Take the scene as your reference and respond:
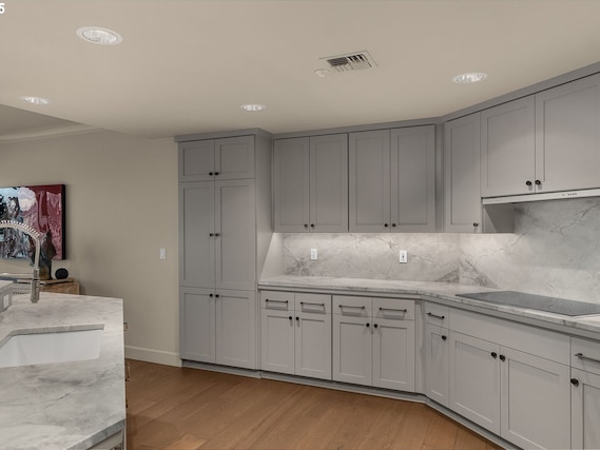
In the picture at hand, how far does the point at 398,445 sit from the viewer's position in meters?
2.84

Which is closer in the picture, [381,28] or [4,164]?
[381,28]

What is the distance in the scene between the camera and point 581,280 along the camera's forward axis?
2.92 metres

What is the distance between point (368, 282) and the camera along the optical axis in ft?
12.9

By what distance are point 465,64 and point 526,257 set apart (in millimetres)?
1660

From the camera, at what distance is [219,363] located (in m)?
4.20

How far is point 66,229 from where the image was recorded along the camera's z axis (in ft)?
17.0

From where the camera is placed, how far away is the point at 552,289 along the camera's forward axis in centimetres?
312

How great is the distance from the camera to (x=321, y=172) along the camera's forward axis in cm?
410

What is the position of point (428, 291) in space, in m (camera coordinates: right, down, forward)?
(1.03, 0.53, 3.39)

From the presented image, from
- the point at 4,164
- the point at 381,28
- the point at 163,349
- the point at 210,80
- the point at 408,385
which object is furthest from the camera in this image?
the point at 4,164

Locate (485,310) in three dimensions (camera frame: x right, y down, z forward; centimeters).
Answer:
(125, 57, 287)

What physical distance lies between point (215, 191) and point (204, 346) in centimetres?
157

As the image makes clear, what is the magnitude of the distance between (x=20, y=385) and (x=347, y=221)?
304 cm

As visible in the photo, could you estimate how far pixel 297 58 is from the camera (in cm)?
236

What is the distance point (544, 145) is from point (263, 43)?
1937 millimetres

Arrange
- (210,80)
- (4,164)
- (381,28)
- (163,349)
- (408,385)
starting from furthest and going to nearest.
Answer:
(4,164), (163,349), (408,385), (210,80), (381,28)

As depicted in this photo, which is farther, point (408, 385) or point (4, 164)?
point (4, 164)

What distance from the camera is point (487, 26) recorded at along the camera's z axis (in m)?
2.00

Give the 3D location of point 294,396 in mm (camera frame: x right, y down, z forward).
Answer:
(-46, 1479, 3644)

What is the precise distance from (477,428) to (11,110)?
5.05 m

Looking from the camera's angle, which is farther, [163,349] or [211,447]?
[163,349]

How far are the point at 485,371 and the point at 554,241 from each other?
1073 mm
